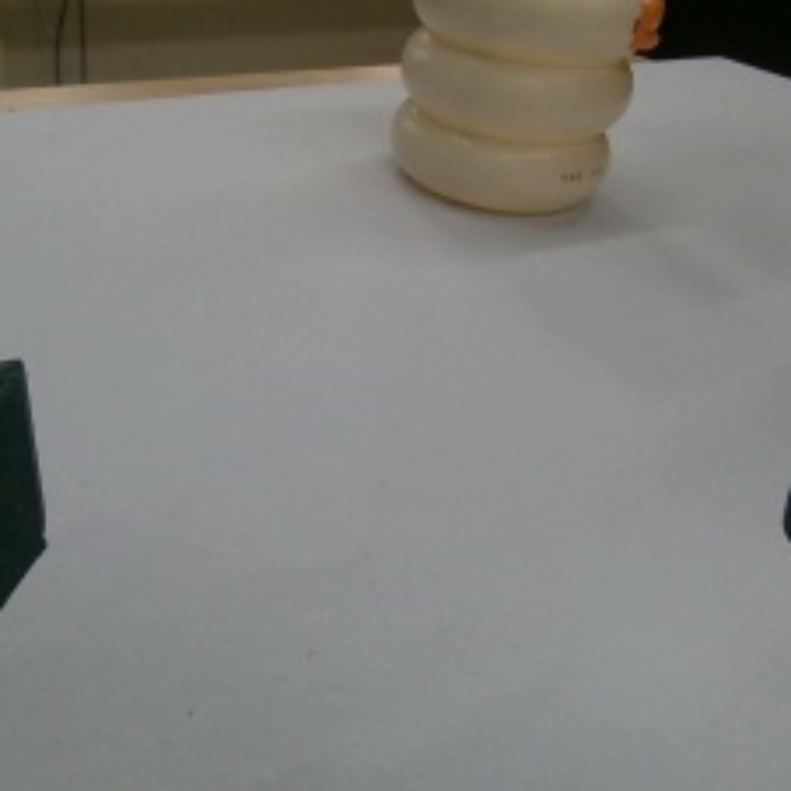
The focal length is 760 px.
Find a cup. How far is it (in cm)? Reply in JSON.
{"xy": [516, 75], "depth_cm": 30.5}
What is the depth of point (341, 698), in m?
0.147
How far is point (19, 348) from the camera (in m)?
0.226
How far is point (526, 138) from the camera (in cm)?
31.7
